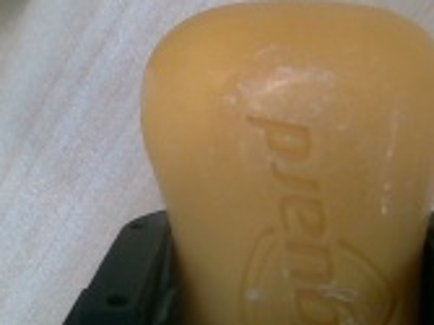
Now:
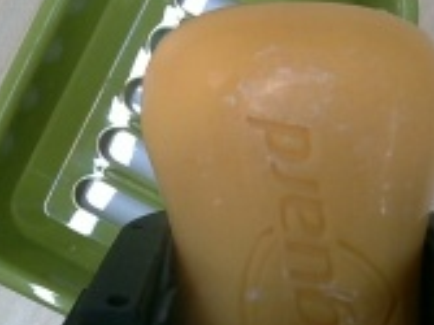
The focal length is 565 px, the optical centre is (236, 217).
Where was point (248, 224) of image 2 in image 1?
moved
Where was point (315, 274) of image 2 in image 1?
moved
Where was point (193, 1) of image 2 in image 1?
out of view
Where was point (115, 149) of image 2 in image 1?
out of view
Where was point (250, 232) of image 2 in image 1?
moved
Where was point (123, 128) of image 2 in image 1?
out of view
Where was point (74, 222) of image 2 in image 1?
out of view
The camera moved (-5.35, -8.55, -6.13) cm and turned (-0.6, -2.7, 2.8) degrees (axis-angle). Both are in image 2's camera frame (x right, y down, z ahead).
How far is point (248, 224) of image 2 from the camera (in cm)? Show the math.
Match in image 1: it moved, so can't triangulate
Depth by eye ≈ 8.0 cm
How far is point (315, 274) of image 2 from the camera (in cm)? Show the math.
Match in image 1: it moved, so can't triangulate
Depth by eye ≈ 7.9 cm
